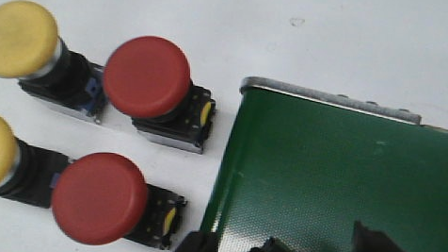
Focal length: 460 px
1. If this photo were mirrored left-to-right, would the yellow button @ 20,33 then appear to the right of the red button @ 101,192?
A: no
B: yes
B
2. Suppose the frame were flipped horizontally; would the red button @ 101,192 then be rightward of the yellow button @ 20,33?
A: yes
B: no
B
